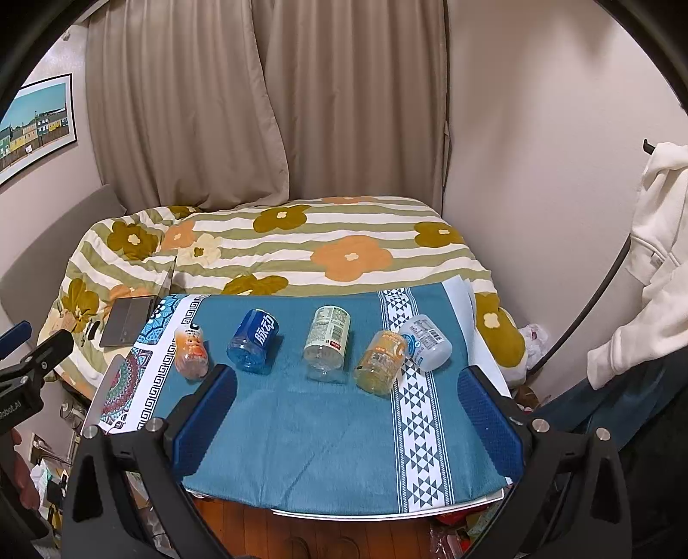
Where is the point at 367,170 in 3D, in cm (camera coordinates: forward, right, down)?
(144.4, 13.6, -73.0)

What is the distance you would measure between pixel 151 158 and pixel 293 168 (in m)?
0.929

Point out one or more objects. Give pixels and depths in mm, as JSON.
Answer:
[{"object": "amber cup", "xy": [382, 362], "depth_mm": 345}, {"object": "white cup", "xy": [426, 342], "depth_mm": 368}, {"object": "tablecloth", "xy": [323, 439], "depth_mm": 316}, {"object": "blue cup", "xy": [254, 340], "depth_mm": 380}, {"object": "orange cup", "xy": [190, 351], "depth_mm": 361}, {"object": "open laptop", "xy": [129, 316], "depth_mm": 739}]

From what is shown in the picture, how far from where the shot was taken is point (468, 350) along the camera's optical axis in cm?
38.5

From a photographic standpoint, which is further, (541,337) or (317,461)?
(541,337)

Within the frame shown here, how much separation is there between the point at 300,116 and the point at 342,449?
149.7 cm

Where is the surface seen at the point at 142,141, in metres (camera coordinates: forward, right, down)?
(1.040, -1.231, -0.927)

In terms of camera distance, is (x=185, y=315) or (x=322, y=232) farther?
(x=322, y=232)

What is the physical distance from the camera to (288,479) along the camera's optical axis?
0.887 ft

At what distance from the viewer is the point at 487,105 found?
2.660 ft

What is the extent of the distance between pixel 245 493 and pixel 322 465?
0.370 feet

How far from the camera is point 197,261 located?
1.002 meters

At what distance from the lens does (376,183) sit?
4.897 feet

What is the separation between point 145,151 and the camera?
1.094 meters

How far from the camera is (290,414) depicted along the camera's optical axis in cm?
34.5

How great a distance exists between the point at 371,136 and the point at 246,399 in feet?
4.747

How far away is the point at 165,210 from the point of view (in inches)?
51.52

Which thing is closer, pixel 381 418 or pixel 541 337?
pixel 381 418
